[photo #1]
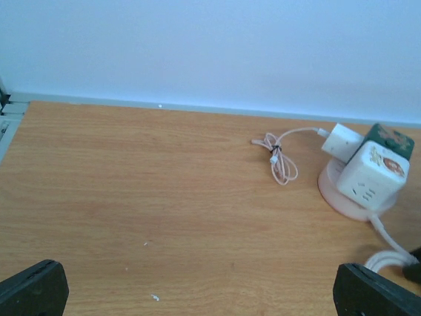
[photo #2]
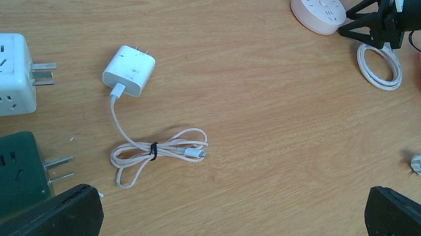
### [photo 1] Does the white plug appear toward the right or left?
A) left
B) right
B)

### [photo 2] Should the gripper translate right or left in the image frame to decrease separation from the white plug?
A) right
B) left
B)

